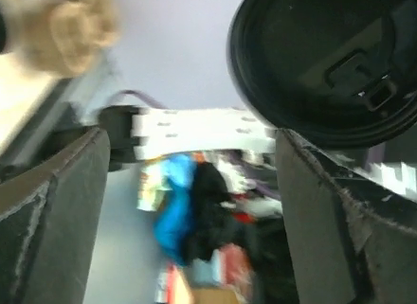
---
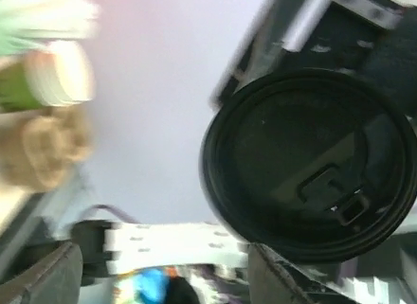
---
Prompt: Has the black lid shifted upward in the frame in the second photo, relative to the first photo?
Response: no

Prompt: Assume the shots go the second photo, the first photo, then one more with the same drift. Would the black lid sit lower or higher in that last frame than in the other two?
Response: higher

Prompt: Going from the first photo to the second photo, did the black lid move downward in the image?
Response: yes

